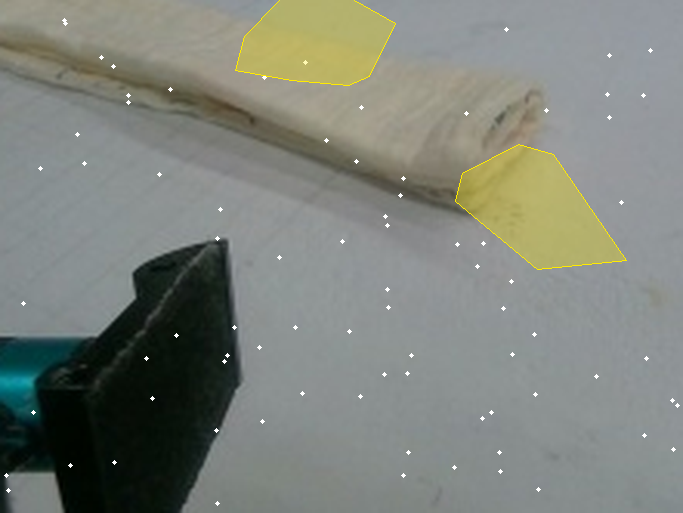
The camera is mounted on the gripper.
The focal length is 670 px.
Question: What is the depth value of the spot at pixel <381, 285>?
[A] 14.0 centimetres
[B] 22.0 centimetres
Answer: B

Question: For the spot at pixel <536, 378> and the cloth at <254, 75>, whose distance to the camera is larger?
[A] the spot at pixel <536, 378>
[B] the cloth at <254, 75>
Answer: B

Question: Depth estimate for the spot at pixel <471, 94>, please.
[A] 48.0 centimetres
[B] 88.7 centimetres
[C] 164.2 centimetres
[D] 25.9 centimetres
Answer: D

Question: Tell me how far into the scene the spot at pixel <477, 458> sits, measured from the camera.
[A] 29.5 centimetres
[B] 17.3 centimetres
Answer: B

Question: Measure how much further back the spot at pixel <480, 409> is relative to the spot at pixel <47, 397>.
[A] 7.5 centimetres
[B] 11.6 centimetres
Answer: B

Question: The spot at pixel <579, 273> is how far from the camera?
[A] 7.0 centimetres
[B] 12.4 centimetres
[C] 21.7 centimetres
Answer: C

